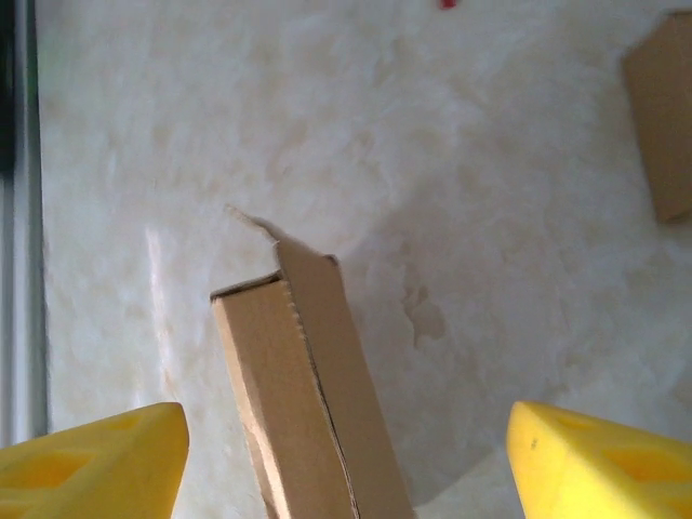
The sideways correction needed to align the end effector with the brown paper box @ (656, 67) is 24 cm right.
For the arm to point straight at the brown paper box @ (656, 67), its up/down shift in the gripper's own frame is 7 cm up.
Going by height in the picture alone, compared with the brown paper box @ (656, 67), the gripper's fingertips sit lower.
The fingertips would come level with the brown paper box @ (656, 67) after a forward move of 29 cm.
